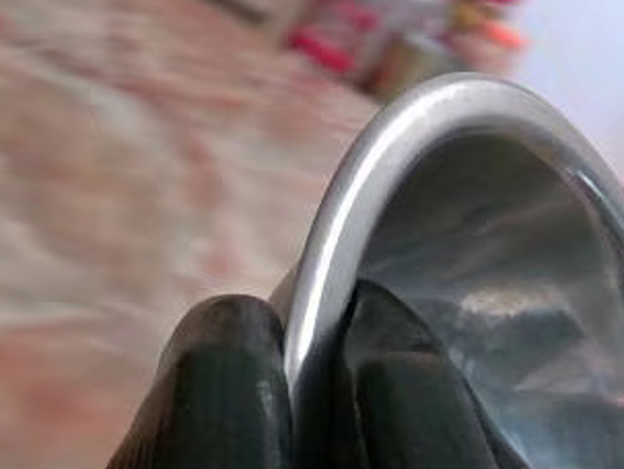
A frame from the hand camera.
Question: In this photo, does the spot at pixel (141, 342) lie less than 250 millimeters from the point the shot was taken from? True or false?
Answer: False

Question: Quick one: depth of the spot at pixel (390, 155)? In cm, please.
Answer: 10.1 centimeters

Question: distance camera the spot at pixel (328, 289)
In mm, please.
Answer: 87 millimeters

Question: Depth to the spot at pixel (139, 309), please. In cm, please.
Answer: 35.0 centimeters

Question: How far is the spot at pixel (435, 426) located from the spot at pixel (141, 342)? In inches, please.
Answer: 10.9 inches

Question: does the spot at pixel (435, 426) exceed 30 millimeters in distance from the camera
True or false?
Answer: True

